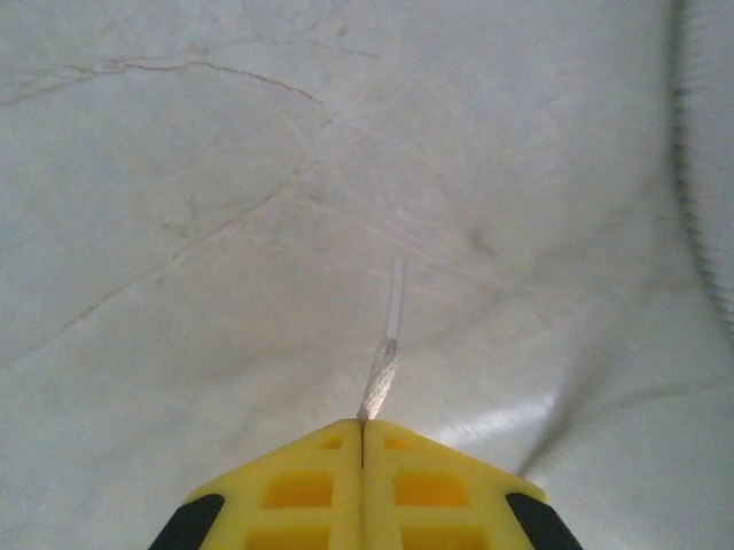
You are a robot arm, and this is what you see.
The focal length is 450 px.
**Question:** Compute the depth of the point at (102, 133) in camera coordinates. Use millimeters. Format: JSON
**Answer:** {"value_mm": 95}

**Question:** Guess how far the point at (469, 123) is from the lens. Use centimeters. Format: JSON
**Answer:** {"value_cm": 11.2}

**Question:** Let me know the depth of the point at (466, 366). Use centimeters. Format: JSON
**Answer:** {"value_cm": 12.4}

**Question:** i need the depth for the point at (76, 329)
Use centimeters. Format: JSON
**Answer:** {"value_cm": 10.1}

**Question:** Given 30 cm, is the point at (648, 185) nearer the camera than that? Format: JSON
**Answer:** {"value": true}

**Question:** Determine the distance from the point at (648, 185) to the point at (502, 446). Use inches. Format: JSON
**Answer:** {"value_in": 3.4}

